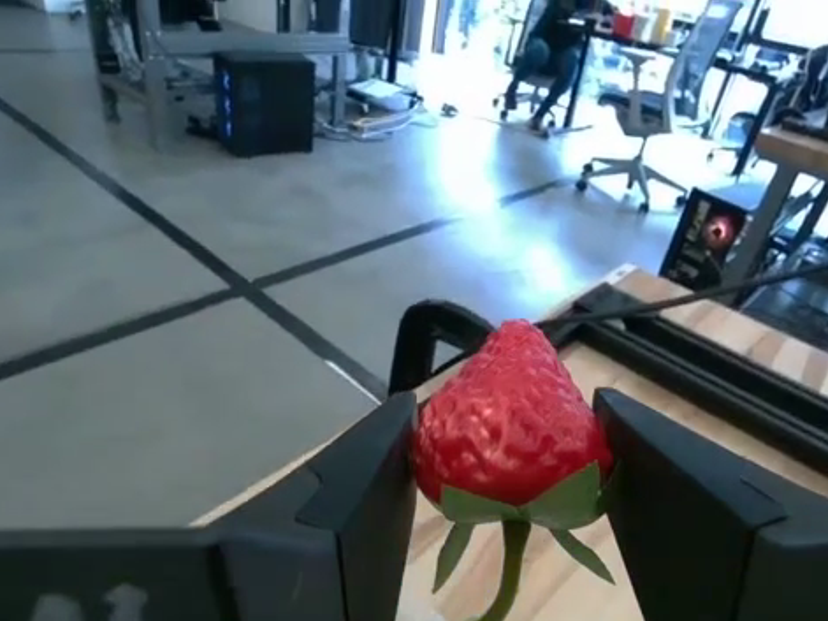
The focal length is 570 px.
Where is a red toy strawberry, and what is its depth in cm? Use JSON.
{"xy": [512, 460], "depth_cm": 8.2}
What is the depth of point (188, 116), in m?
3.34
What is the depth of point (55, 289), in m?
1.84
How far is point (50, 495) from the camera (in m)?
1.20
